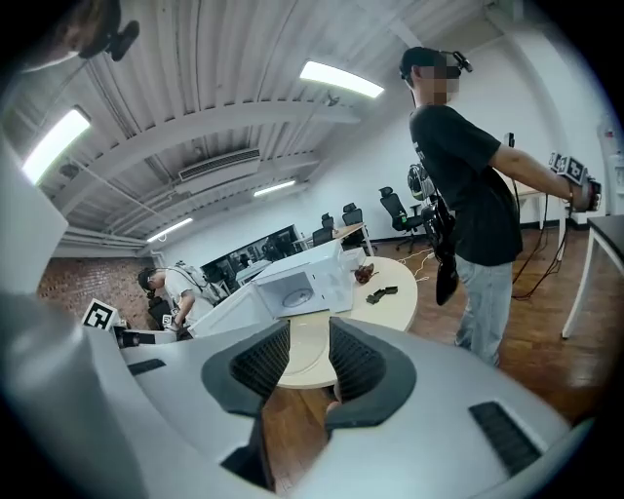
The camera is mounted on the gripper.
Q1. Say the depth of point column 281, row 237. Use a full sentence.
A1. Looking through the camera, point column 281, row 237 is about 4.56 m away.

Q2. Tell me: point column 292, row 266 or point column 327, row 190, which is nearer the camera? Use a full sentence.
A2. From the camera's viewpoint, the closer of point column 292, row 266 and point column 327, row 190 is point column 292, row 266.

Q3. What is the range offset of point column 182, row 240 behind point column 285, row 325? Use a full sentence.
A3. From the camera, point column 182, row 240 is more distant than point column 285, row 325 by 3.40 m.

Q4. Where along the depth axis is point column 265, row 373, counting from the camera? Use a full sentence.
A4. Relative to the camera, point column 265, row 373 sits at a depth of 0.07 m.

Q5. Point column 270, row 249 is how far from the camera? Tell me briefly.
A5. Point column 270, row 249 is at a depth of 4.43 m.

